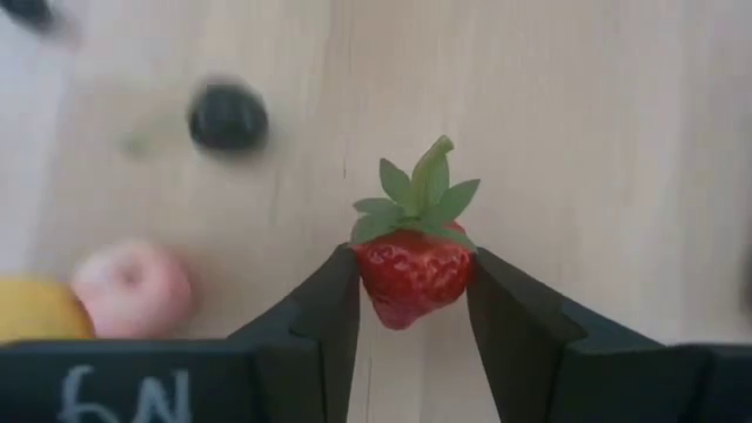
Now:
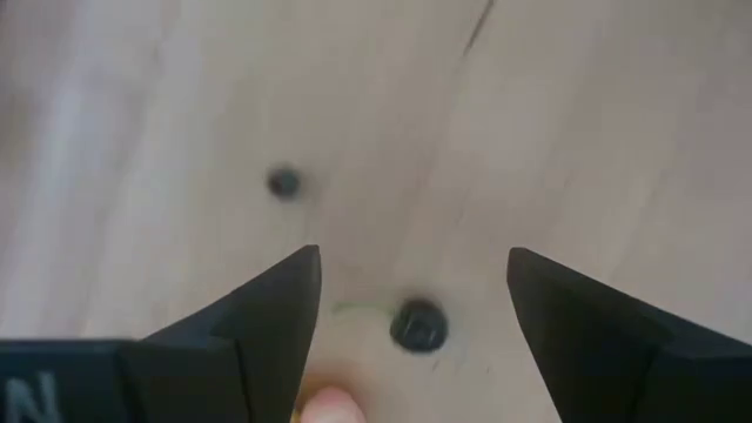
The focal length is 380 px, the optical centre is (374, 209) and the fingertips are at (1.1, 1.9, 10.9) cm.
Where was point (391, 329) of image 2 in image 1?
[190, 127]
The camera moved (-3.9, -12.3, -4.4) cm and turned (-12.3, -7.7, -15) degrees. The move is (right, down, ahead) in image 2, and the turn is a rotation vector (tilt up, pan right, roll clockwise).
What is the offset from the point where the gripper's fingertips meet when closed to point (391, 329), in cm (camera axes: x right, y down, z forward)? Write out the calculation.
Match in image 1: (190, 127)
Lens distortion: small
Corrected for the turn = (190, 127) rotated by (12.3, 7.7, 15) degrees = (275, 2)
Parallax in y = 2 - 329 = -327 px
Pixels from centre = 2 - 209 = -207 px
Depth = (focal length × move down - pixels from centre × move ahead) / parallax = (380 × (-12.3) - (-207) × (-4.4)) / (-327) = (-4674 - 910.8) / (-327) = -5584.8 / (-327) = 17.1 cm
Right of the camera = (x - centre x) × depth / focal length = (391 - 374) × 17.1 / 380 = 0.8 cm
Down from the camera = (y - centre y) × depth / focal length = (329 - 209) × 17.1 / 380 = 5.4 cm
Offset = (right, down, depth) - fingertips = (0.8, 5.4, 17.1) - (1.1, 1.9, 10.9) = (-0.3, 3.5, 6.2) cm
Would closing now pinch that exact spot? no
